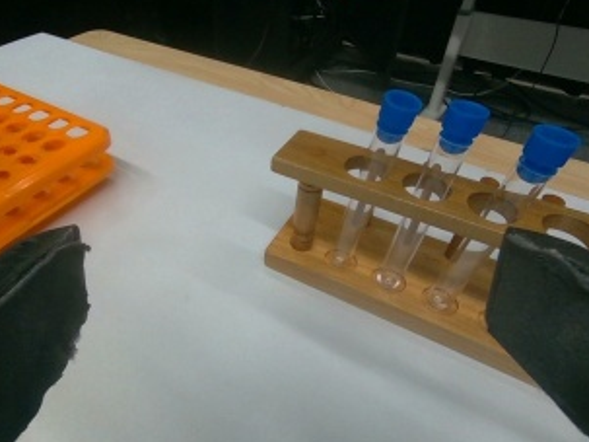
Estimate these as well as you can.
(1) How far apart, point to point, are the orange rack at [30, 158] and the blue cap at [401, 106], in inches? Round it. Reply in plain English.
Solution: The orange rack at [30, 158] and the blue cap at [401, 106] sit about 9 in from each other.
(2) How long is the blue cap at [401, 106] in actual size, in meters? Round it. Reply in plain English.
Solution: End to end, the blue cap at [401, 106] spans about 0.02 m.
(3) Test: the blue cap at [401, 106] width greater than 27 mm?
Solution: Nope
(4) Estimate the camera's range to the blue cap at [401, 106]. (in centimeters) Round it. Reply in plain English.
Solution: The range from the camera to the blue cap at [401, 106] is 18 cm.
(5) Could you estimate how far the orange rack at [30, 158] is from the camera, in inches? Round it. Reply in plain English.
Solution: The distance between the lens and the orange rack at [30, 158] is 11 in.
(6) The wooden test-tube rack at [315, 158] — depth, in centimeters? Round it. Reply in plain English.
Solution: The wooden test-tube rack at [315, 158] appears at a camera distance of 22 cm.
